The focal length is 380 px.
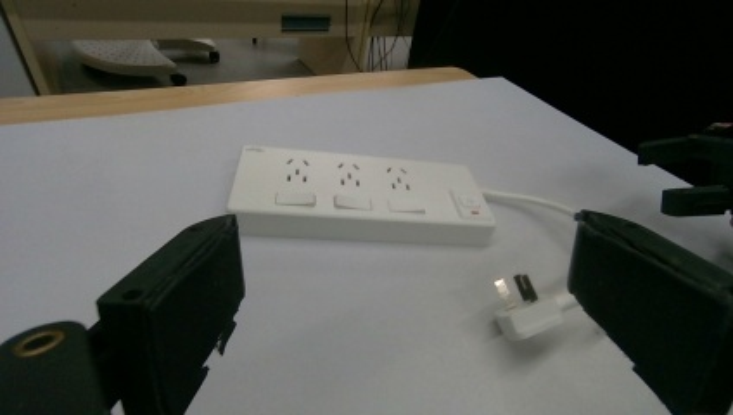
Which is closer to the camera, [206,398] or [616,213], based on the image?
[206,398]

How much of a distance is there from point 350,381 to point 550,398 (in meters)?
0.12

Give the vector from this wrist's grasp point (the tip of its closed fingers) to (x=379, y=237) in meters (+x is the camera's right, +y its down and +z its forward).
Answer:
(0.000, 0.016, 0.187)

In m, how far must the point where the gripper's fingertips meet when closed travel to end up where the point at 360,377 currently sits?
0.14

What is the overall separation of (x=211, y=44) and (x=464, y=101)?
70.97 inches

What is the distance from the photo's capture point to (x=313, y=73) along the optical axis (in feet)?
6.70

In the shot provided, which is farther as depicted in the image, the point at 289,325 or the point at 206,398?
the point at 289,325

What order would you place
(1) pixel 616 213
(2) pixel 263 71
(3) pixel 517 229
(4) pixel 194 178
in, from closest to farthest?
1. (4) pixel 194 178
2. (3) pixel 517 229
3. (1) pixel 616 213
4. (2) pixel 263 71

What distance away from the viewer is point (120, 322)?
5.9 cm

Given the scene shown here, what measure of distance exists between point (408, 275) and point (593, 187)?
11.26 inches

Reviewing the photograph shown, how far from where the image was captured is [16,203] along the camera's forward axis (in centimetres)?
26.8

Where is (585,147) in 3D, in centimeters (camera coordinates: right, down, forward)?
(29.7, -8.2, 50.8)

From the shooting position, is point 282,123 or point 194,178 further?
point 282,123

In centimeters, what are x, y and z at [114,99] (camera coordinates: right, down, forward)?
(-29.1, -12.5, 42.9)

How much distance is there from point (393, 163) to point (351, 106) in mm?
161

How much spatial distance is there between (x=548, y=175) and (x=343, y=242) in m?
0.28

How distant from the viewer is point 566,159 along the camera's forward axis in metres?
0.47

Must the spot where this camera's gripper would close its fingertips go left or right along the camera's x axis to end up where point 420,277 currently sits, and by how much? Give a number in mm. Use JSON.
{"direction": "right", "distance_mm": 31}

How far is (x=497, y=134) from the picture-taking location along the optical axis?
494 mm

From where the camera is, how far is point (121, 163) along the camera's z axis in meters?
0.32

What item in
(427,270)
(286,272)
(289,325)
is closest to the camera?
(289,325)

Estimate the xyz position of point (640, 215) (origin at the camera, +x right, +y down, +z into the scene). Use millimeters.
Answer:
(297, 8, 405)

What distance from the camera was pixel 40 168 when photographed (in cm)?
29.8

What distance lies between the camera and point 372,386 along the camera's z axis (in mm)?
215

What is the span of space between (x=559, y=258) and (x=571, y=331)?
0.08 metres

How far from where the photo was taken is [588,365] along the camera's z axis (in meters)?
0.25

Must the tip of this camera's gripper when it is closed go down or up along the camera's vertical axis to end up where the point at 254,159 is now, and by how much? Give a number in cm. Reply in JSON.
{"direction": "up", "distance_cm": 4.8}
